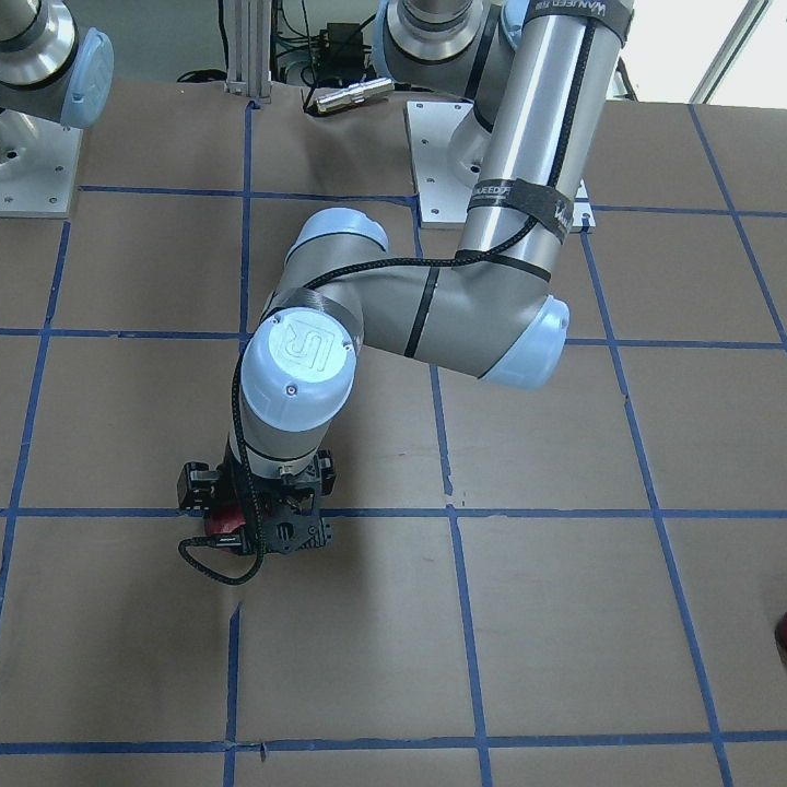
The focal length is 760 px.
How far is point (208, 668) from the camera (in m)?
0.769
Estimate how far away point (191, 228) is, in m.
1.047
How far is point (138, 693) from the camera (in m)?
0.752
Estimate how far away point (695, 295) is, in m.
1.036
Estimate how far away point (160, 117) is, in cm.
115.8
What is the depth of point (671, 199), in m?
1.129
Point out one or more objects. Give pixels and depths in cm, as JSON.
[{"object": "black power adapter", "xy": [341, 44], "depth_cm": 222.3}, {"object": "aluminium frame post", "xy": [248, 21], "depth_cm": 108.5}]
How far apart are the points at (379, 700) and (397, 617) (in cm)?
8.5
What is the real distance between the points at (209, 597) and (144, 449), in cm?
19.2
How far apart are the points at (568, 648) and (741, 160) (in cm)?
83.5
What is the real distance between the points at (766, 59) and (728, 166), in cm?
174.3
